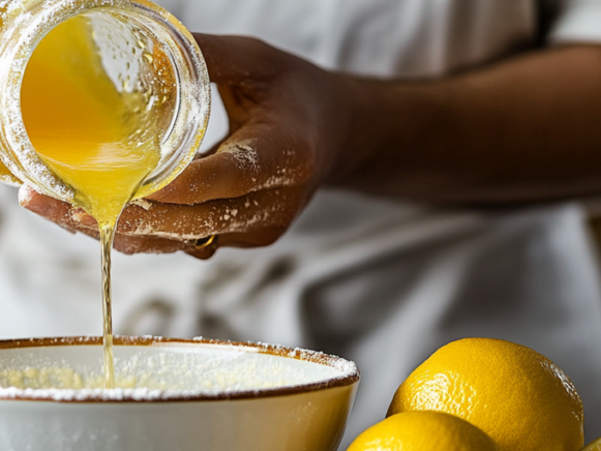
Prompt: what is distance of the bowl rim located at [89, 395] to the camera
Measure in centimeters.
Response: Approximately 60.9 centimeters

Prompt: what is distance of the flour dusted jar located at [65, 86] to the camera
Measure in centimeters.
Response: Approximately 74.3 centimeters

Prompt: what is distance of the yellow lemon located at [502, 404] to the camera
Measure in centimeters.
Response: Approximately 66.3 centimeters

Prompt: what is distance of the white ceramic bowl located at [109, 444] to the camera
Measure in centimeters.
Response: Approximately 61.4 centimeters

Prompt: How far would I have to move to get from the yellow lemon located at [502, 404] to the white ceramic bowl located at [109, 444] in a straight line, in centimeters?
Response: Approximately 16.3 centimeters

